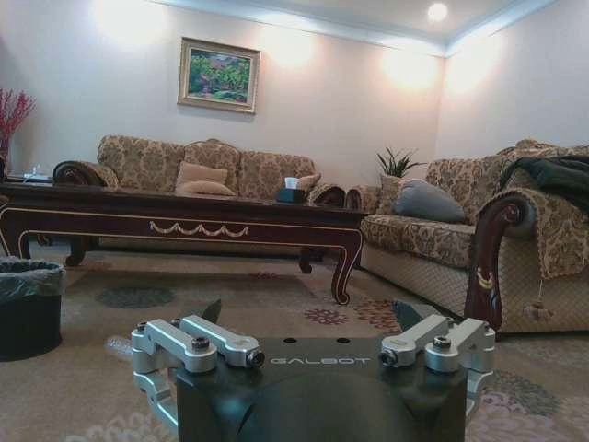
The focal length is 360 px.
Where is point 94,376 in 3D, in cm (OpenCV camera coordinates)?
(-56.8, 44.4, 104.2)

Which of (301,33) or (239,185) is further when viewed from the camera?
(301,33)

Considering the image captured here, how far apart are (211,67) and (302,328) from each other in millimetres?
3074

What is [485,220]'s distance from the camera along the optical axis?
62.80 inches

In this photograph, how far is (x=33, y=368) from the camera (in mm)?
1054

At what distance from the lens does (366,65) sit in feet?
13.379

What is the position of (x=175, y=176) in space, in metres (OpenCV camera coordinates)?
(-1.077, -0.447, 3.398)

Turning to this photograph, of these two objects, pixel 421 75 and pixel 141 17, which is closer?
pixel 141 17

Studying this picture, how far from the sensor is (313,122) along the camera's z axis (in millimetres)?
3994

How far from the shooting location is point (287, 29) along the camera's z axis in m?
3.839

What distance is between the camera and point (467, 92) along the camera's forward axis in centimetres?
389.1

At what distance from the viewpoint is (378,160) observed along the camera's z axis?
13.834ft

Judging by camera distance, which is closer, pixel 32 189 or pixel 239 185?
pixel 32 189

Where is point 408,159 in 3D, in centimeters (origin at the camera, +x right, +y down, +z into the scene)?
(127.1, -68.7, 386.6)

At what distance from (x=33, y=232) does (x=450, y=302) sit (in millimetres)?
1987

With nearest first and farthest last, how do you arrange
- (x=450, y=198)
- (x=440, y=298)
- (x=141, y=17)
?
(x=440, y=298) < (x=450, y=198) < (x=141, y=17)

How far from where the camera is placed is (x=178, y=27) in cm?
358.1

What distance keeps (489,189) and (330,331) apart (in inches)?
61.76

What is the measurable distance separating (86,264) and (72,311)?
900 mm

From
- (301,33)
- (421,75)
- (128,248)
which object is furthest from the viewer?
(421,75)

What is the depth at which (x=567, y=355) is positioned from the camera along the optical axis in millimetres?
1476

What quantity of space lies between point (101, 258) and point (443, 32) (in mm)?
4217

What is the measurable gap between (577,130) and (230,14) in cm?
328.4
